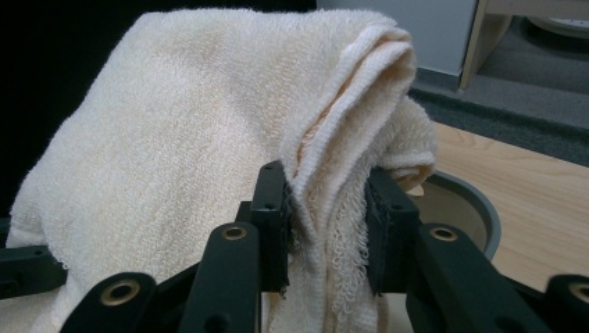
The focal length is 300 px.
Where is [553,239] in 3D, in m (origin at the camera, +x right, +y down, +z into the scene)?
(0.219, 0.062, 0.253)

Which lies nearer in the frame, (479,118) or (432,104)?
(479,118)

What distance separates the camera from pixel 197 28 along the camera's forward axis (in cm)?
11.4

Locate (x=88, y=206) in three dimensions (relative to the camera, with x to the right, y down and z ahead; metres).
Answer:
(-0.078, 0.015, 0.114)

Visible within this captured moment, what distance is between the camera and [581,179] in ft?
0.933

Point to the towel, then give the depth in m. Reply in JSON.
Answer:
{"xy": [172, 139], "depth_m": 0.108}

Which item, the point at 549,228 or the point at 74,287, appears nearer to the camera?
the point at 74,287

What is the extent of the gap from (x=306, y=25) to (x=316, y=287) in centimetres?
7.3

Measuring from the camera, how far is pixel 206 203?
99 millimetres

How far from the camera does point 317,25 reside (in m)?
0.085

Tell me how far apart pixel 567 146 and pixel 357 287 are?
1.294 m

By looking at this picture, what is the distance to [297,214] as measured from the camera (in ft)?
0.273

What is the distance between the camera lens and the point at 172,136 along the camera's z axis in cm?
10.8

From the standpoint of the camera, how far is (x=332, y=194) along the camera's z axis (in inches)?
3.18

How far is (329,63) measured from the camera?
0.264ft

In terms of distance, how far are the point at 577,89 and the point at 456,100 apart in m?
0.415

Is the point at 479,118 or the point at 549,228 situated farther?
the point at 479,118

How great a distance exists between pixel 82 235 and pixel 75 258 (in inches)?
0.45
